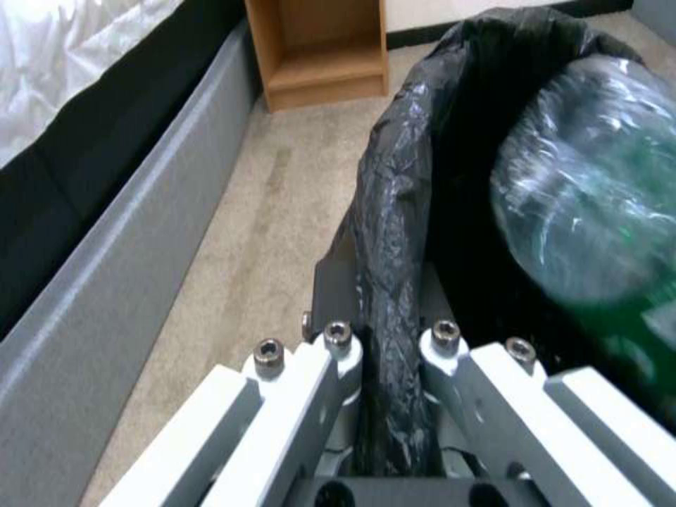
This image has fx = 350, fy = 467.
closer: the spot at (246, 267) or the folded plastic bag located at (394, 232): the folded plastic bag located at (394, 232)
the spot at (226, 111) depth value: 92.6 centimetres
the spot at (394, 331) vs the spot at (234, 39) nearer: the spot at (394, 331)
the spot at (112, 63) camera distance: 55.3 centimetres
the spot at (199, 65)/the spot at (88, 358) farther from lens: the spot at (199, 65)
